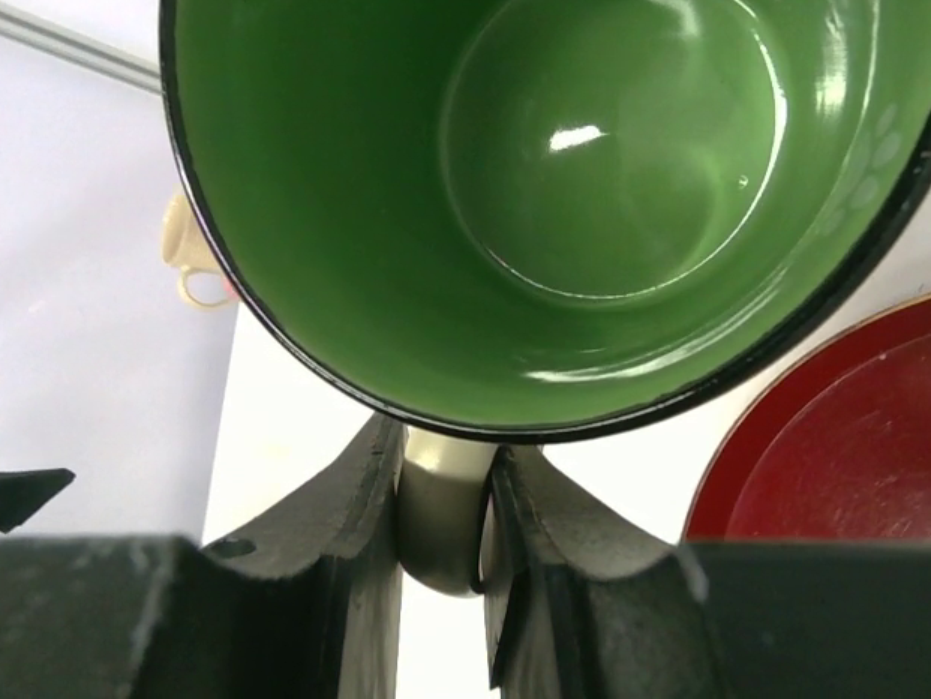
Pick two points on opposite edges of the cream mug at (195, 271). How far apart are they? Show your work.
True size ~ 12.1 cm
Edge pixels: (165, 212), (214, 308)
Size in the image = sqrt((214 - 165)**2 + (308 - 212)**2) = 108 px
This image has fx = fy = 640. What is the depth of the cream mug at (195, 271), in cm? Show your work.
Distance from the camera = focal length * true size / size in the image = 640 * 12.1 / 108 = 71.7 cm
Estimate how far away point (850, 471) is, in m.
0.288
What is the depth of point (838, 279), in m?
0.070
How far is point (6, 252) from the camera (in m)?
0.810
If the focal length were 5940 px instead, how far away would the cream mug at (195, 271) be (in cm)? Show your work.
Distance from the camera = focal length * true size / size in the image = 5940 * 12.1 / 108 = 665.5 cm
